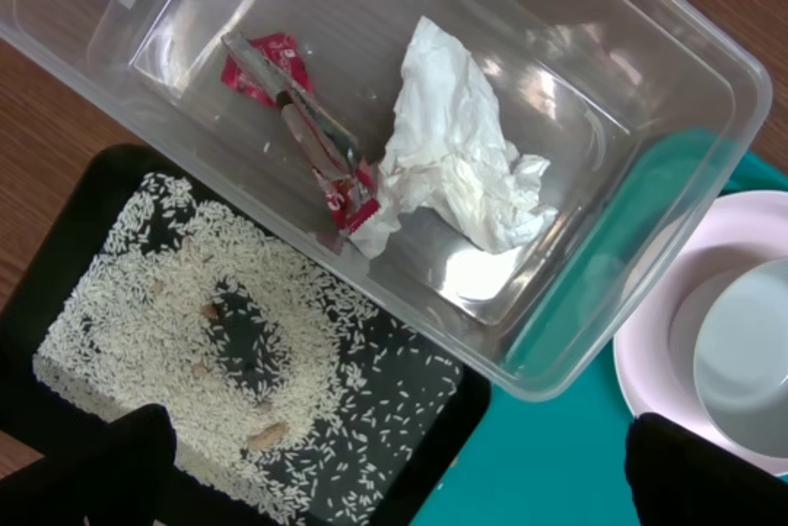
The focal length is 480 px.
the red wrapper near (349, 200) lateral position vs fingertips - Left 31 millimeters
the shallow black tray near (22, 322) offset from gripper (L/R) - Left 245 millimeters
side shift to align with the crumpled white napkin near (461, 161) - Right 33 millimeters
jaw tips to the red wrapper near (349, 200) forward along the approach axis - 191 millimeters
the crumpled white napkin near (461, 161) up/down from approach axis (gripper frame) - Up 8 millimeters
the shallow black tray near (22, 322) ahead of fingertips along the gripper's pointing direction - 183 millimeters
the crumpled white napkin near (461, 161) ahead of fingertips along the gripper's pointing direction - 191 millimeters
